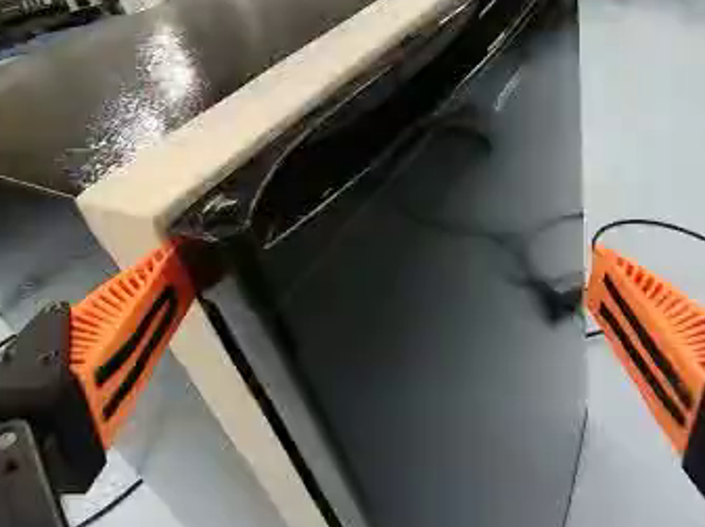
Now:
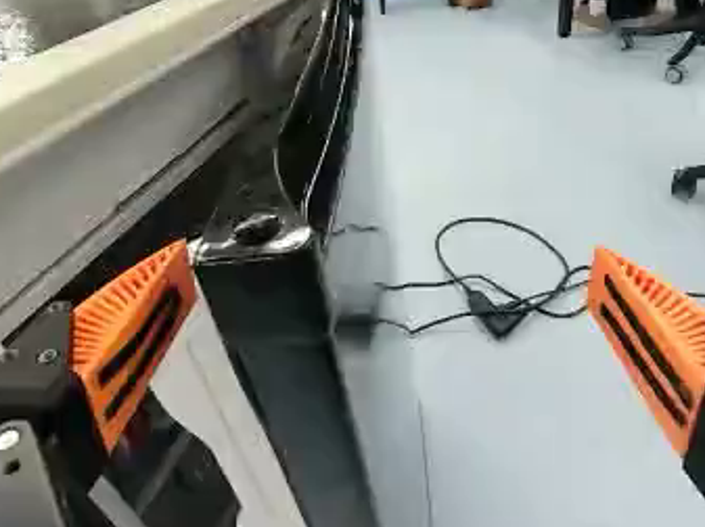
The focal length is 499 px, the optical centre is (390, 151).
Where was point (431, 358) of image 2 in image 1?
[600, 371]
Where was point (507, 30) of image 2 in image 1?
[655, 14]
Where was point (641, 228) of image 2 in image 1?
out of view
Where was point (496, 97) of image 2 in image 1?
[651, 88]
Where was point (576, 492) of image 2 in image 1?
out of view
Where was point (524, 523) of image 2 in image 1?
out of view
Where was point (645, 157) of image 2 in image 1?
out of view
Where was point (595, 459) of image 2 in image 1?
out of view
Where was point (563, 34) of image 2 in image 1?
out of view
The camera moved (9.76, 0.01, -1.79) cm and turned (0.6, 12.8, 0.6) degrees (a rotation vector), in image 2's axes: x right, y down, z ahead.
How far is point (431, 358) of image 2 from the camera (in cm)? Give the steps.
Match in image 1: (600, 371)
Lens distortion: small
Corrected for the turn = (600, 371) rotated by (-0.6, -12.8, -0.6) degrees = (481, 361)
Shift in x = 481 − 431 = 50 px
Pixels from centre = 481 − 390 = 91 px
Depth = (focal length × move right − pixels from centre × move ahead) ÷ shift = (499 × 9.76 − 91 × (-1.79)) ÷ 50 = (4870.24 − (-162.89)) ÷ 50 = 5033.13 ÷ 50 = 100.7 cm
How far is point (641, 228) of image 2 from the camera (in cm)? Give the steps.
Match in image 1: out of view, so can't triangulate
Depth ≈ 126.8 cm
